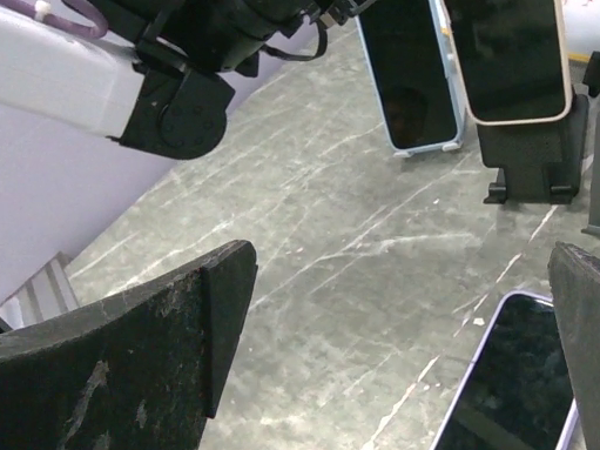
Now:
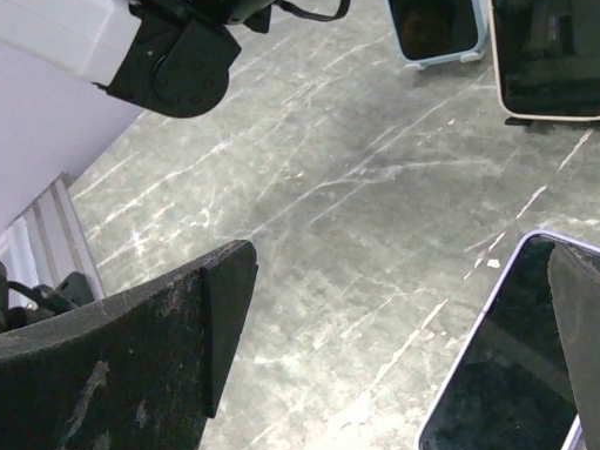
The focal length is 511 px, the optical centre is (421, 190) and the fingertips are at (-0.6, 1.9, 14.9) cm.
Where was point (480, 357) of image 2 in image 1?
[472, 402]
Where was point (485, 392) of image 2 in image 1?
[479, 432]
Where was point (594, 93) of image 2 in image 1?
[555, 175]
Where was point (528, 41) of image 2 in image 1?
[499, 133]
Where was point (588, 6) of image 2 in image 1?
[545, 104]
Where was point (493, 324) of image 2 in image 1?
[481, 373]
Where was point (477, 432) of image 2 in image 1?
out of view
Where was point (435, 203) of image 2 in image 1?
[425, 272]
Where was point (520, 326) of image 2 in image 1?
[505, 373]
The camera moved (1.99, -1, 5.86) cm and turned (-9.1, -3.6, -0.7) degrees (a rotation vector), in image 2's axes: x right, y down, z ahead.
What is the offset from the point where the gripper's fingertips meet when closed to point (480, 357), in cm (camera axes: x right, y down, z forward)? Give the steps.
Match in image 1: (472, 402)
Lens distortion: small
Corrected for the turn = (472, 402) rotated by (9.1, 3.6, 0.7) degrees = (499, 314)
Parallax in y = 314 - 357 = -43 px
Pixels from centre = 314 - 190 = 124 px
Depth = (focal length · move down - pixels from centre · move ahead) / parallax = (511 · (-1) - 124 · 5.86) / (-43) = (-511 - 726.64) / (-43) = -1237.64 / (-43) = 28.8 cm
Right of the camera = (x - centre x) · depth / focal length = (480 - 421) · 28.8 / 511 = 3.3 cm
Down from the camera = (y - centre y) · depth / focal length = (357 - 190) · 28.8 / 511 = 9.4 cm
Offset = (right, down, depth) - fingertips = (3.3, 9.4, 28.8) - (-0.6, 1.9, 14.9) = (3.9, 7.5, 13.9) cm
Between the fingers? no
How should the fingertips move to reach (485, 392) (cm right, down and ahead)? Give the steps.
Match in image 1: (479, 432)
Lens distortion: small
Corrected for the turn = (479, 432) rotated by (9.1, 3.6, 0.7) degrees = (505, 341)
Parallax in y = 341 - 392 = -51 px
Pixels from centre = 341 - 190 = 151 px
Depth = (focal length · move down - pixels from centre · move ahead) / parallax = (511 · (-1) - 151 · 5.86) / (-51) = (-511 - 884.86) / (-51) = -1395.86 / (-51) = 27.4 cm
Right of the camera = (x - centre x) · depth / focal length = (485 - 421) · 27.4 / 511 = 3.4 cm
Down from the camera = (y - centre y) · depth / focal length = (392 - 190) · 27.4 / 511 = 10.8 cm
Offset = (right, down, depth) - fingertips = (3.4, 10.8, 27.4) - (-0.6, 1.9, 14.9) = (4.0, 8.9, 12.5) cm
Between the fingers? no
